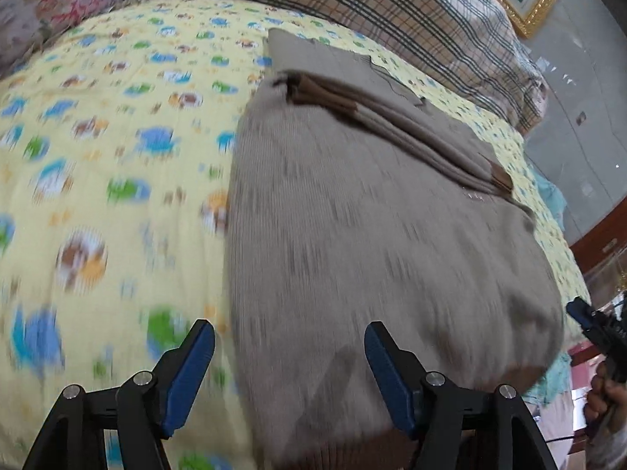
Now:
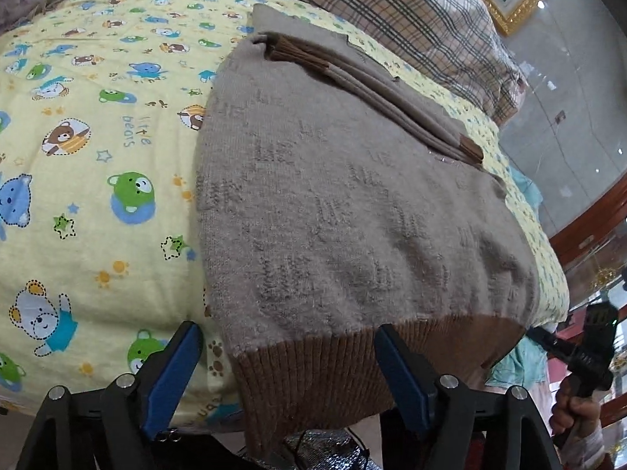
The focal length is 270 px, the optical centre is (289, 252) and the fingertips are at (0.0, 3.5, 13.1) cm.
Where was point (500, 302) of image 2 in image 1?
[523, 355]
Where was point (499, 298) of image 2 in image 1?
[522, 351]
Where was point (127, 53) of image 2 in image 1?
[133, 113]
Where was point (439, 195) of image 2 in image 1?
[472, 261]
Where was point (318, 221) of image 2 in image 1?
[354, 339]
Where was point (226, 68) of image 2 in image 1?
[247, 130]
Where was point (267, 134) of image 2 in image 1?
[299, 233]
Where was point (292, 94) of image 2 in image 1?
[322, 158]
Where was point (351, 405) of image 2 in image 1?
[376, 469]
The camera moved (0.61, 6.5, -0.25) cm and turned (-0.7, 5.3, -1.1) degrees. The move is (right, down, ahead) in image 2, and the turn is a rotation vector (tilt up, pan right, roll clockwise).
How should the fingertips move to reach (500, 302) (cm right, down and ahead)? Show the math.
In image 1: (523, 355)
Lens distortion: too large to triangulate
Depth ~ 20.9 cm
Right of the camera ~ 21.5 cm
Down from the camera ~ 5.1 cm
From the fingertips = (right, down, depth) - fingertips = (21.5, 5.1, 20.9) - (0.0, 3.5, 13.1) = (21.5, 1.6, 7.8) cm
Between the fingers? no
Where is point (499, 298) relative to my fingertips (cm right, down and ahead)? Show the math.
In image 1: (522, 351)
Lens distortion: too large to triangulate
Depth ~ 21.0 cm
Right of the camera ~ 21.3 cm
Down from the camera ~ 4.7 cm
From the fingertips = (right, down, depth) - fingertips = (21.3, 4.7, 21.0) - (0.0, 3.5, 13.1) = (21.3, 1.2, 7.9) cm
Between the fingers? no
